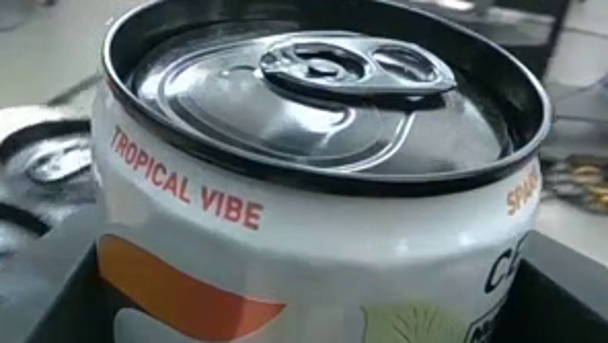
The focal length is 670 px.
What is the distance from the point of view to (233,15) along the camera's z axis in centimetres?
9.7

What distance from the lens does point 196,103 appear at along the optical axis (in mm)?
76

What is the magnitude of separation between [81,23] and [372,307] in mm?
3483

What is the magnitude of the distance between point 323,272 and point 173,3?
4.5cm

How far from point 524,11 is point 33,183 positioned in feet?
10.320

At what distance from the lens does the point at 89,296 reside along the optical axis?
82 millimetres

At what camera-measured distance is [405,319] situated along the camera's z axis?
71mm

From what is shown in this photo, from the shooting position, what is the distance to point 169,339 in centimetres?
7.5

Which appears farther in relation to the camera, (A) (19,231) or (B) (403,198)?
(A) (19,231)

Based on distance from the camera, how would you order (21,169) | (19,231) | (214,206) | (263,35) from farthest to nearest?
(21,169) → (19,231) → (263,35) → (214,206)

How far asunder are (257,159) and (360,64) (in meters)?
0.026

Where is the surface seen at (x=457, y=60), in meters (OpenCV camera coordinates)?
(0.021, -0.016, 0.096)

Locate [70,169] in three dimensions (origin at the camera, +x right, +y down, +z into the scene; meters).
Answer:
(-0.074, -0.001, 0.206)

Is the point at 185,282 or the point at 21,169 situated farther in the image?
the point at 21,169

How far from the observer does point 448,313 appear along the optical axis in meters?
0.074

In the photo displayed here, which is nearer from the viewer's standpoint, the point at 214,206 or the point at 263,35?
the point at 214,206

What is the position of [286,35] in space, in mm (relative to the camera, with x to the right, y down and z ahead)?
(-3, -19, 95)

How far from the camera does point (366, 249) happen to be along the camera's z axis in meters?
0.067

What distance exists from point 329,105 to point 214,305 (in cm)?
2.6

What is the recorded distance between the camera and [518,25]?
8.414 feet

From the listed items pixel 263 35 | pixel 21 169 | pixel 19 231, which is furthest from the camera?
pixel 21 169

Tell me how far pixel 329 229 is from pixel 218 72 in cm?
2.7

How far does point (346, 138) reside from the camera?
0.242 feet
